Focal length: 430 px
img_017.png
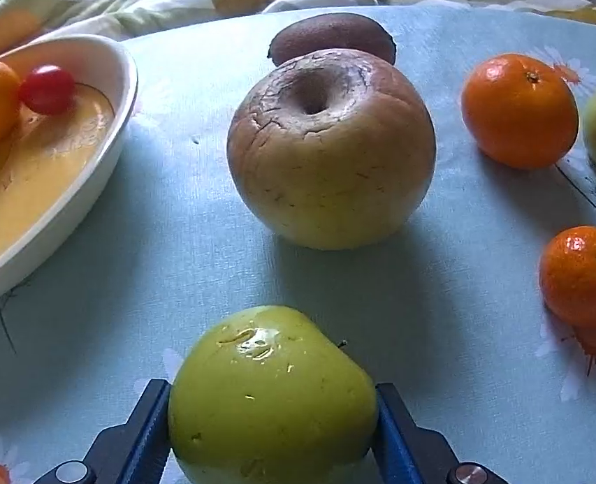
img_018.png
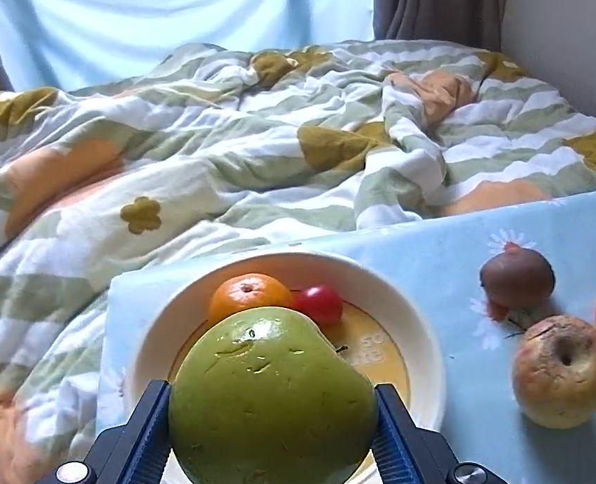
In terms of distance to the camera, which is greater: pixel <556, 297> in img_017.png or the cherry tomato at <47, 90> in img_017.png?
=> cherry tomato at <47, 90> in img_017.png
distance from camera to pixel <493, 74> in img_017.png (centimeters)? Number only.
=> 16.8
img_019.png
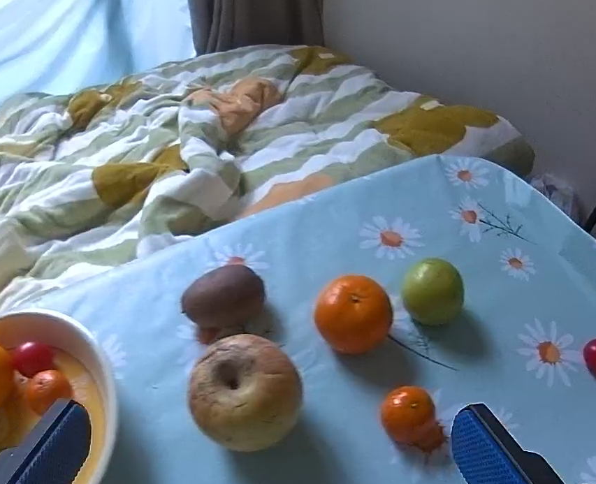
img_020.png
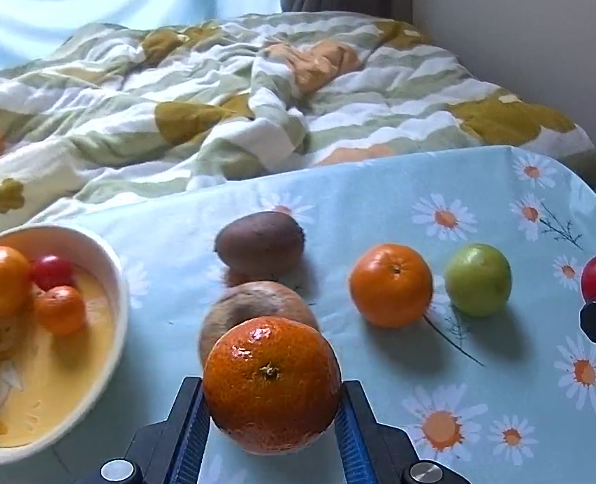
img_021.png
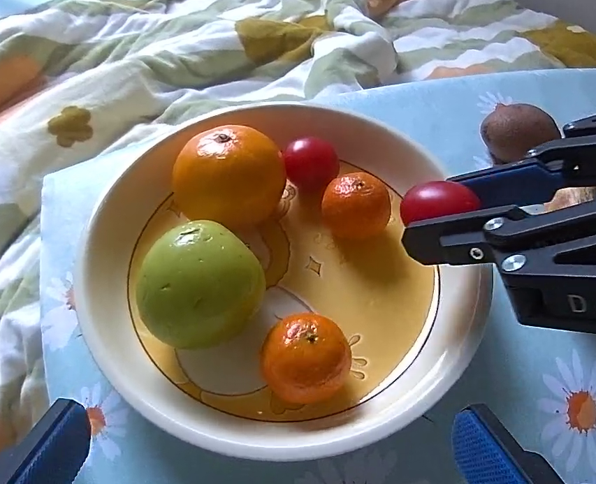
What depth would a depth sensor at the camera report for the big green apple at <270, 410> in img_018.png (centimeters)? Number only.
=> 8.7
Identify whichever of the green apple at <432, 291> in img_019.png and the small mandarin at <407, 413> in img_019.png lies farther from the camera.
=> green apple
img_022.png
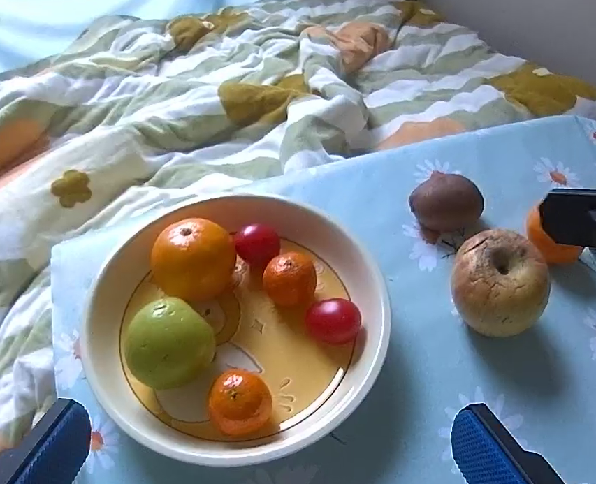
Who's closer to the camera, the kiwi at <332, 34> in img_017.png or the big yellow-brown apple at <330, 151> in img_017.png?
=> big yellow-brown apple
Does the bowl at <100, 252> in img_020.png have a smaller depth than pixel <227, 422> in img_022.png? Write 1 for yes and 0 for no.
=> 0
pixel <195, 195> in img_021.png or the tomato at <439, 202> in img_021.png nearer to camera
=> tomato at <439, 202> in img_021.png
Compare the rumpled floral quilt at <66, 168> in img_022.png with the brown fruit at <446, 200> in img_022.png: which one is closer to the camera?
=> brown fruit
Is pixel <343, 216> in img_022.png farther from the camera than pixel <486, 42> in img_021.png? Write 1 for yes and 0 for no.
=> 0
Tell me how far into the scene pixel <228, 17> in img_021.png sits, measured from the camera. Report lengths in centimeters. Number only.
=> 78.9
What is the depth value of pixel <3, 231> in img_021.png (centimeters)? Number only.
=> 46.7
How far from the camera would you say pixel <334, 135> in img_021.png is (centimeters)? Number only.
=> 25.7
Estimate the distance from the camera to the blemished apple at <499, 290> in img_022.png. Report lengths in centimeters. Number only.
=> 24.9
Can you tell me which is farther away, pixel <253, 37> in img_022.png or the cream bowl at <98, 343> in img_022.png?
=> pixel <253, 37> in img_022.png
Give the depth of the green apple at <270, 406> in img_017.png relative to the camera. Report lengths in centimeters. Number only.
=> 8.7
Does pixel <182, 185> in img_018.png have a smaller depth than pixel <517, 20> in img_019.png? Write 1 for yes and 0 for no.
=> 1
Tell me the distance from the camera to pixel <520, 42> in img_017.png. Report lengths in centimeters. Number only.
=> 26.2
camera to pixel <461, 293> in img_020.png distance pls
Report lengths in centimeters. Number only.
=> 28.9
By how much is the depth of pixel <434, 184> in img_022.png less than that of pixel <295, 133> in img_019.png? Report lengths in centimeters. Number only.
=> 58.4
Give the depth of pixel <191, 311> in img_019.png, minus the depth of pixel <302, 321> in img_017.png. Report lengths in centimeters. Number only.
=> 21.5
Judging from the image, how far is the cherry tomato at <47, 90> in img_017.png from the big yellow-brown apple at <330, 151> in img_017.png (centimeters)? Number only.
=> 18.2
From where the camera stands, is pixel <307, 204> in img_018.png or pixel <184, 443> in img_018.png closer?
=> pixel <184, 443> in img_018.png
